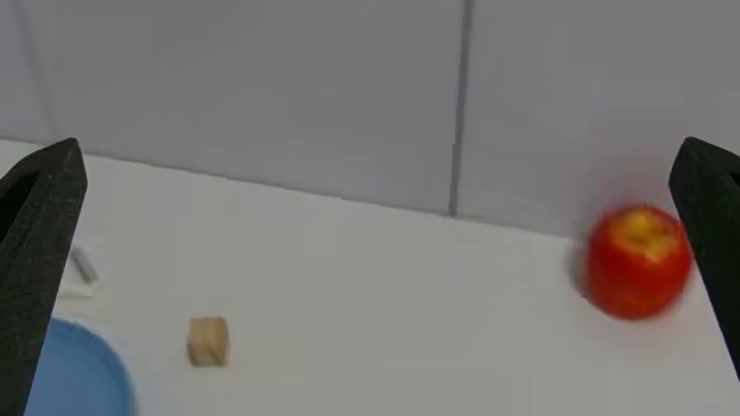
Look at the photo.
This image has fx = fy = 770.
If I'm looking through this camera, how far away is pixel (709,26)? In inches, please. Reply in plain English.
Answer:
The distance from the camera to pixel (709,26) is 20.4 inches.
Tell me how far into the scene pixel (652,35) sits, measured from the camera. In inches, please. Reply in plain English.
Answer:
The depth of pixel (652,35) is 20.9 inches.
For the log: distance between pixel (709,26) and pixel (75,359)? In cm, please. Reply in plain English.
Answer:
A straight line from pixel (709,26) to pixel (75,359) would be 49.0 centimetres long.
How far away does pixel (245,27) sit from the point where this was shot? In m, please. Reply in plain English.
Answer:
Relative to the camera, pixel (245,27) sits at a depth of 0.613 metres.
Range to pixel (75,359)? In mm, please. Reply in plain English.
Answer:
Measured from the camera, pixel (75,359) is 540 millimetres away.
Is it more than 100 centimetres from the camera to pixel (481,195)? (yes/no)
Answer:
No
